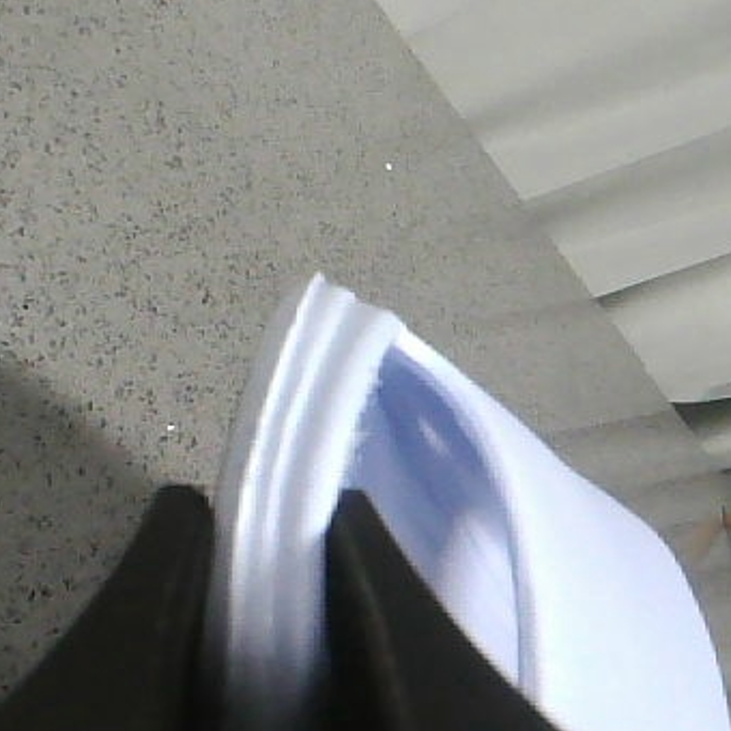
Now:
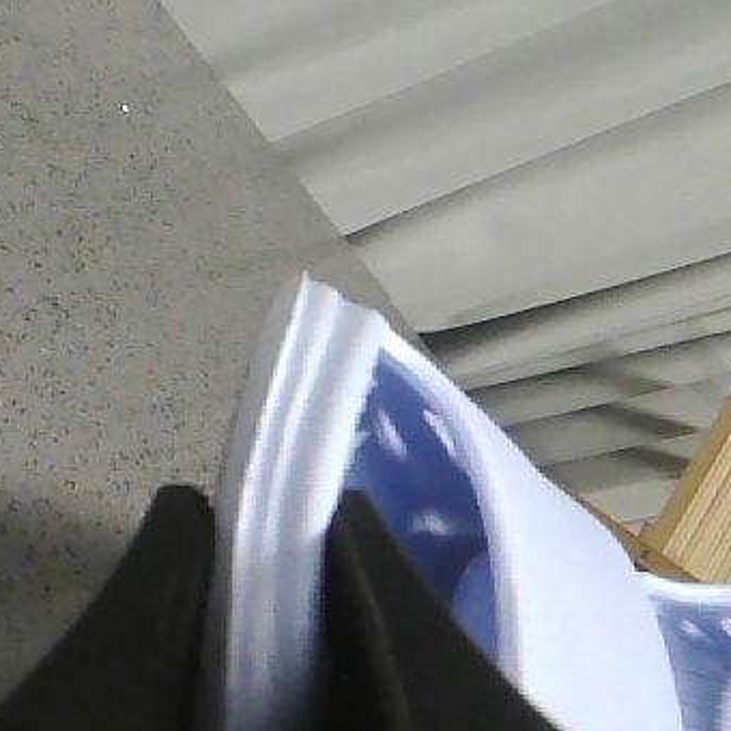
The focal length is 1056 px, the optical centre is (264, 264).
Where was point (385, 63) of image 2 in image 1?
[653, 121]
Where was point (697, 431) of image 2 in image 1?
out of view
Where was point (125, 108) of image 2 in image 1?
[389, 166]
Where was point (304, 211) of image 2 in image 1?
[556, 272]
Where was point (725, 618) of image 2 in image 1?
out of view
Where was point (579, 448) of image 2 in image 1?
out of view
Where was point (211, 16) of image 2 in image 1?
[470, 75]
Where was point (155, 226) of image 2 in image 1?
[416, 284]
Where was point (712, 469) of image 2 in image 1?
out of view
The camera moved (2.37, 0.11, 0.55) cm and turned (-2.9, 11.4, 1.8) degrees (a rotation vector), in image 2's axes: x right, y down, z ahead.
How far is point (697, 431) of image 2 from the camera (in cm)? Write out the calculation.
Match in image 1: out of view, so can't triangulate
Depth by eye ≈ 114.7 cm
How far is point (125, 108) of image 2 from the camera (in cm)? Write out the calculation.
Match in image 1: (389, 166)
Lens distortion: small
Without the rotation = (389, 166) rotated by (2.9, -11.4, -1.8) degrees = (174, 111)
Shift in x = 174 - 125 = 49 px
Pixels from centre = 174 - 264 = -90 px
Depth = (focal length × move right - pixels from centre × move ahead) / shift = (1056 × 2.37 - (-90) × 0.55) / 49 = (2502.72 - (-49.5)) / 49 = 2552.22 / 49 = 52.1 cm
